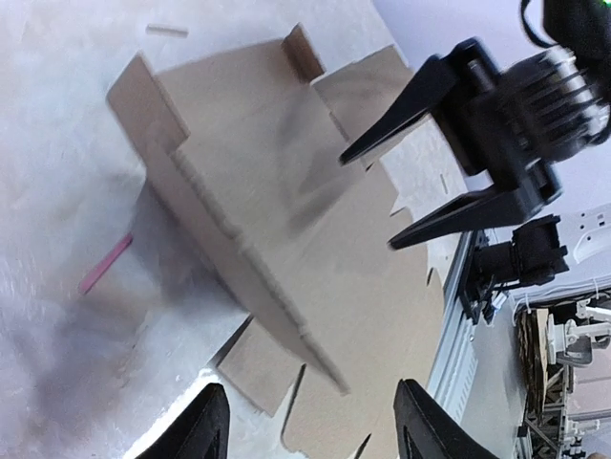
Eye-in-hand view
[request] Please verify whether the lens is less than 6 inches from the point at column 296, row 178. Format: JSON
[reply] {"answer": false}
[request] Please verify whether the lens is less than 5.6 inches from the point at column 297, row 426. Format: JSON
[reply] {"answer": false}
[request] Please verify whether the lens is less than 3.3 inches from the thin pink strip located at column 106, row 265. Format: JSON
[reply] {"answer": false}
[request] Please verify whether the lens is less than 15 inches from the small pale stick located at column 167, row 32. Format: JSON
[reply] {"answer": true}
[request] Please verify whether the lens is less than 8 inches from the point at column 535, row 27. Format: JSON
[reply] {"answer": false}
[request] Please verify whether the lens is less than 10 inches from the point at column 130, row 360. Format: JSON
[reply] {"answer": true}
